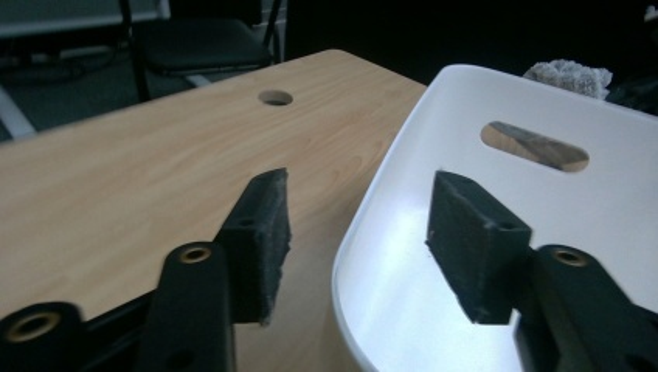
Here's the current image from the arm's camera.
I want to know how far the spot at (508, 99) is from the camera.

27.0 cm.

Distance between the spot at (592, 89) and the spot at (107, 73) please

198.1 cm.

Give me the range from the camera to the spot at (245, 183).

34.2 cm.

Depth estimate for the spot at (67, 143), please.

35.1 cm.

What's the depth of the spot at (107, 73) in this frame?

167.9 cm.

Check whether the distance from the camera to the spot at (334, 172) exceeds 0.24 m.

Yes.

